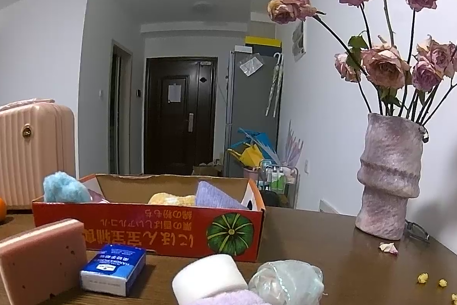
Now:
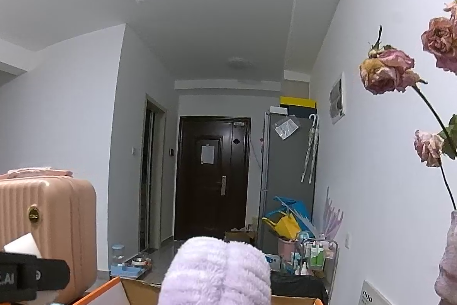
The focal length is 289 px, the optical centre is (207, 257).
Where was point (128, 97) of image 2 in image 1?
[95, 43]
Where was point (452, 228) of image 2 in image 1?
[367, 127]
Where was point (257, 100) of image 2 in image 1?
[222, 40]
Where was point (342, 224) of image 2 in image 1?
[302, 152]
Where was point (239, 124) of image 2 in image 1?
[206, 64]
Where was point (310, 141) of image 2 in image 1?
[274, 78]
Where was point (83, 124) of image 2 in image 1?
[51, 72]
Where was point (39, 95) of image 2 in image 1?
[6, 50]
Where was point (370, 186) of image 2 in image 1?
[325, 115]
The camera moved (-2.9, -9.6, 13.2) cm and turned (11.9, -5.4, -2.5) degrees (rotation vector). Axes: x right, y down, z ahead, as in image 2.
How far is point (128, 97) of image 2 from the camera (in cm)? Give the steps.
Match in image 1: (95, 43)
Lens distortion: too large to triangulate
Estimated depth ≈ 265.2 cm
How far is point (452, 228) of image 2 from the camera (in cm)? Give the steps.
Match in image 1: (367, 127)
Lens distortion: too large to triangulate
Estimated depth ≈ 34.2 cm
